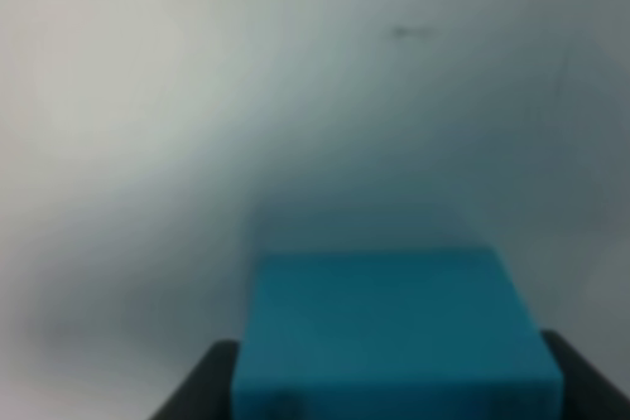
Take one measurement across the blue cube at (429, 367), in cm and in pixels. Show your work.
Real size: about 4.0 cm
Endpoints: (236, 367), (556, 367)
Apparent size = 556 - 236 = 320 px
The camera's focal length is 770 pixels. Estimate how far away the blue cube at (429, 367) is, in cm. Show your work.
Distance = focal length * real size / apparent size = 770 * 4.0 / 320 = 9.6 cm
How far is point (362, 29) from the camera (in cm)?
11.4
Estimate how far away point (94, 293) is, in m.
0.125
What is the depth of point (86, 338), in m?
0.129
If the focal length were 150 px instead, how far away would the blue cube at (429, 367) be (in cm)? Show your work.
Distance = focal length * real size / apparent size = 150 * 4.0 / 320 = 1.9 cm
